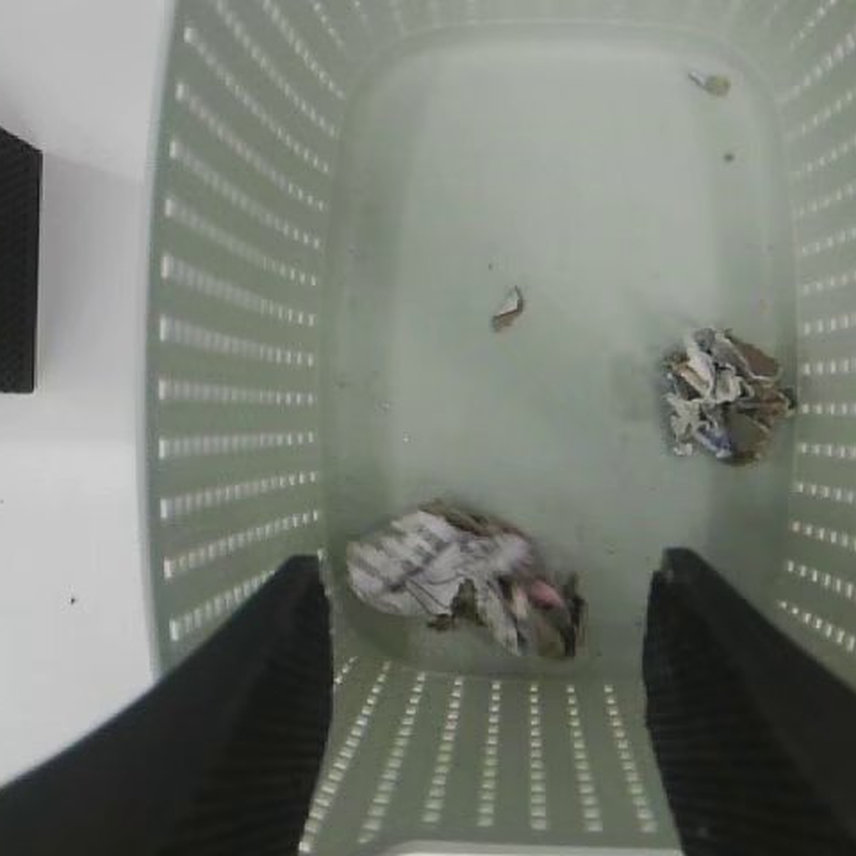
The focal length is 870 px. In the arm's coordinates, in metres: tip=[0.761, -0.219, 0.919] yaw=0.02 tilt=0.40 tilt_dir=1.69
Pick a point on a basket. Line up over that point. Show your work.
Basket: pixel (239, 357)
Going straight down, the gripper lands at: (493, 472)
Error right in the picture ≈ -0.056 m
Error up in the picture ≈ 0.032 m
Picture right, in the arm's axes = (cos(yaw), sin(yaw)) = (cos(0.02), sin(0.02)) = (1.000, 0.020)
Picture up, in the arm's axes = (-sin(yaw), cos(yaw)) = (-0.020, 1.000)
Move = error right × picture right + error up × picture up = -0.056 × (1.000, 0.020) + 0.032 × (-0.020, 1.000) = (-0.057, 0.031) m
New position = tip + move = (0.761, -0.219) + (-0.057, 0.031) = (0.704, -0.188) m
Distance to move = √((-0.057)² + 0.031²) = 0.065 m
Lined up before the move (within 0.02 m)? 0.065 ≥ 0.02, so no
